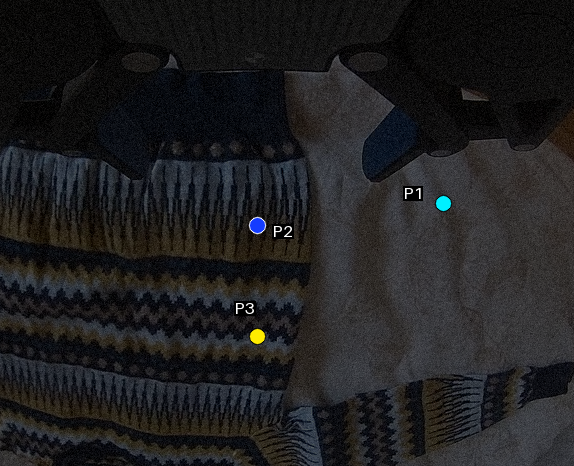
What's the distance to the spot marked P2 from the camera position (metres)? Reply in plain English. About 0.322m.
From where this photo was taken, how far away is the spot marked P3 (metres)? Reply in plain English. The depth is 0.357m.
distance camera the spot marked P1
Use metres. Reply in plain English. The depth is 0.347m.
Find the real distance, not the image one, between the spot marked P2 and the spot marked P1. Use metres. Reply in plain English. About 0.178m, straight-line.
